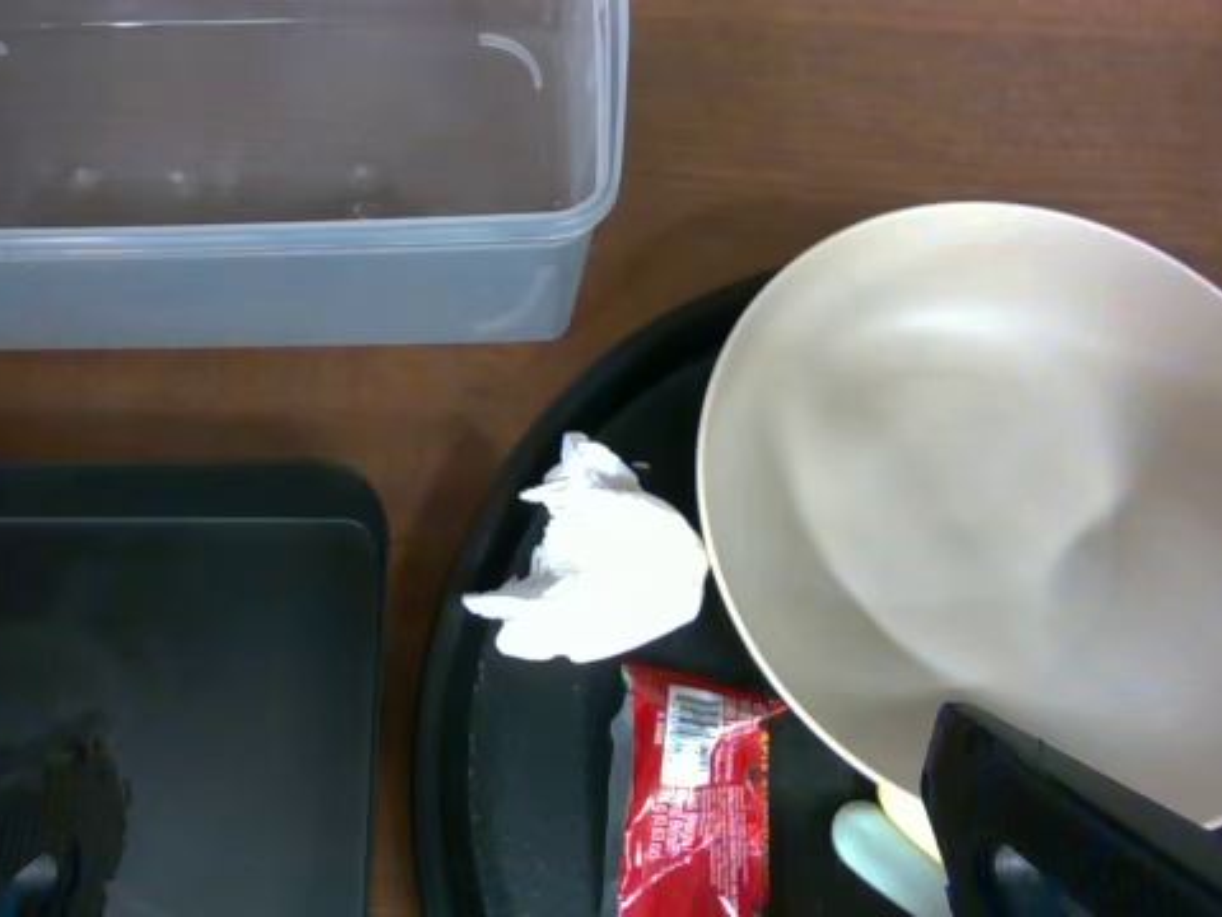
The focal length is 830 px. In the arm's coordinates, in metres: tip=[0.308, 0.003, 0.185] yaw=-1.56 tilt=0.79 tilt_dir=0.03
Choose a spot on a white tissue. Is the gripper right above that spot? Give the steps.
White tissue: at (591, 559)
Where the gripper would land: (540, 753)
Error right in the image ~ 0.016 m
Error up in the image ~ 0.058 m
Image right, in the arm's axes = (cos(yaw), sin(yaw)) = (cos(-1.56), sin(-1.56)) = (0.011, -1.000)
Image up, in the arm's axes = (-sin(yaw), cos(yaw)) = (1.000, 0.011)
Move = error right * image right + error up * image up = 0.016 * (0.011, -1.000) + 0.058 * (1.000, 0.011) = (0.058, -0.015) m
Target = tip + move = (0.308, 0.003) + (0.058, -0.015) = (0.366, -0.012) m
Length of the move = sqrt(0.058**2 + (-0.015)**2) = 0.060 m
Lined up (within 0.02 m)? 0.060 >= 0.02, so no
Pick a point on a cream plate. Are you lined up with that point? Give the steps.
Cream plate: at (1014, 485)
Where the gripper would land: (540, 753)
Error right in the image ~ 0.174 m
Error up in the image ~ 0.095 m
Image right, in the arm's axes = (cos(yaw), sin(yaw)) = (cos(-1.56), sin(-1.56)) = (0.011, -1.000)
Image up, in the arm's axes = (-sin(yaw), cos(yaw)) = (1.000, 0.011)
Move = error right * image right + error up * image up = 0.174 * (0.011, -1.000) + 0.095 * (1.000, 0.011) = (0.097, -0.173) m
Target = tip + move = (0.308, 0.003) + (0.097, -0.173) = (0.405, -0.170) m
Length of the move = sqrt(0.097**2 + (-0.173)**2) = 0.198 m
Lined up (within 0.02 m)? 0.198 >= 0.02, so no
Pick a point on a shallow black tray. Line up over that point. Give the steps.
Shallow black tray: at (21, 663)
Where the gripper would land: (540, 753)
Error right in the image ~ -0.183 m
Error up in the image ~ 0.028 m
Image right, in the arm's axes = (cos(yaw), sin(yaw)) = (cos(-1.56), sin(-1.56)) = (0.011, -1.000)
Image up, in the arm's axes = (-sin(yaw), cos(yaw)) = (1.000, 0.011)
Move = error right * image right + error up * image up = -0.183 * (0.011, -1.000) + 0.028 * (1.000, 0.011) = (0.026, 0.183) m
Target = tip + move = (0.308, 0.003) + (0.026, 0.183) = (0.334, 0.186) m
Length of the move = sqrt(0.026**2 + 0.183**2) = 0.185 m
Lined up before moving (within 0.02 m)? 0.185 >= 0.02, so no
